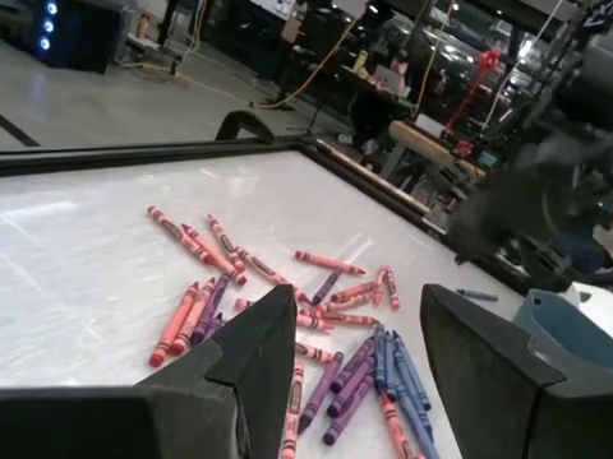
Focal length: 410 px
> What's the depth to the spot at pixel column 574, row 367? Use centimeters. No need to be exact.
The spot at pixel column 574, row 367 sits about 6 centimeters away.
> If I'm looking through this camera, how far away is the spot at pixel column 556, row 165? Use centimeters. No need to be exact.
Around 35 centimeters.
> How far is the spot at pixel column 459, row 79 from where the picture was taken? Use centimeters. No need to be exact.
Approximately 265 centimeters.
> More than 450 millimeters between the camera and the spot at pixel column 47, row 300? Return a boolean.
false
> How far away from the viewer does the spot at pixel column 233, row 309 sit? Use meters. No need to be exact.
Around 0.32 meters.
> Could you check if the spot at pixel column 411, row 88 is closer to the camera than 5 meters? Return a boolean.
true
